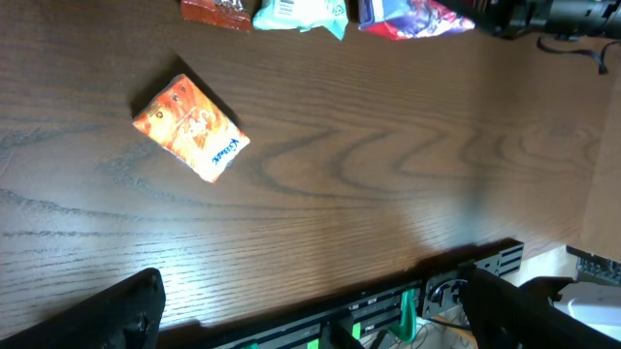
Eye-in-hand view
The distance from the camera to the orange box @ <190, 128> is 9 inches.
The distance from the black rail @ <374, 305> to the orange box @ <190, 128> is 13 inches.
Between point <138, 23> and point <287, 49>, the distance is 5 inches.
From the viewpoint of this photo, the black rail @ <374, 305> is 16 inches away.
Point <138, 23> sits 9 inches from the camera.
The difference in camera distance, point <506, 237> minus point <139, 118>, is 16 inches.
